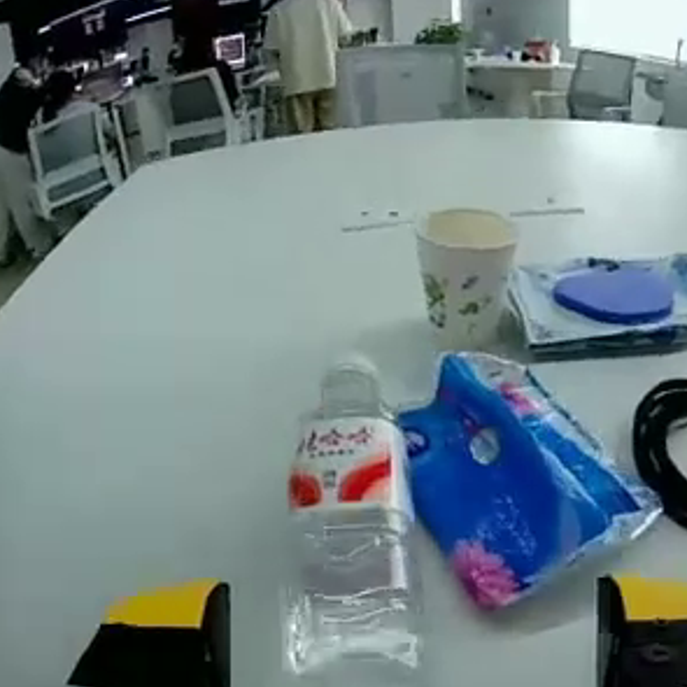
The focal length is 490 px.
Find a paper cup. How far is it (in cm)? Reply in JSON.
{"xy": [466, 271], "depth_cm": 30.2}
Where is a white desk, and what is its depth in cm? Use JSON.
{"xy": [119, 373], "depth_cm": 34.1}
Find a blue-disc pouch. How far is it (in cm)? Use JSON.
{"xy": [627, 299], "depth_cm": 36.5}
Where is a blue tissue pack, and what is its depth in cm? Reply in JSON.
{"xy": [520, 478], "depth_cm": 23.1}
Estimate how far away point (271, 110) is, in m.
2.676
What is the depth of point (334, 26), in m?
2.252
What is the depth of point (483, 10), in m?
4.953
